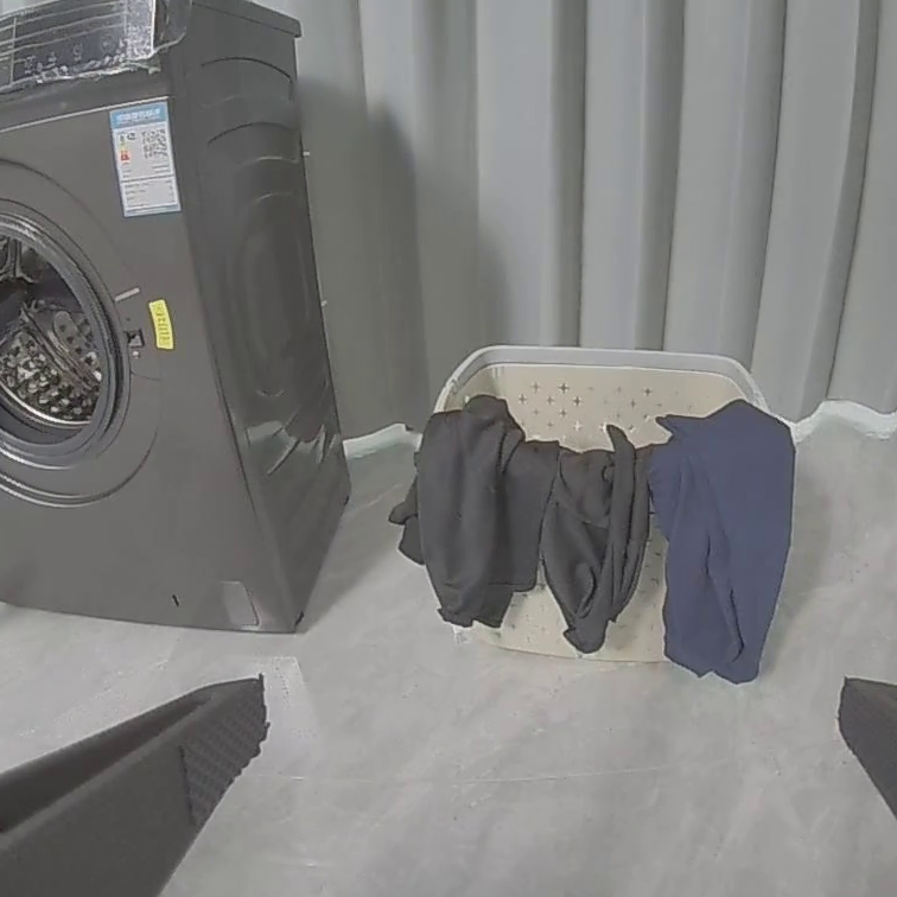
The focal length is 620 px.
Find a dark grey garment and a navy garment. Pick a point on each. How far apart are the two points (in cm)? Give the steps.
Dark grey garment: pixel (596, 513), depth ≈ 63.0 cm
Navy garment: pixel (723, 469), depth ≈ 58.7 cm
Gap across the image ≈ 13.1 cm
Depth gap = 63.0 − 58.7 = 4.3 cm
Straight-line distance = √(gap across the image² + depth gap²) = √(13.1² + 4.3²) = 13.8 cm
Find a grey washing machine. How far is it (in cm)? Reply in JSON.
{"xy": [43, 146], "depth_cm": 51.7}
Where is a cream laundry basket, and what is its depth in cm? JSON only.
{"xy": [565, 393], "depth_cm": 88.3}
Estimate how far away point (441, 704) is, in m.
0.718
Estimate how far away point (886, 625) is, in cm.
79.3
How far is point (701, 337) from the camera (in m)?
1.267
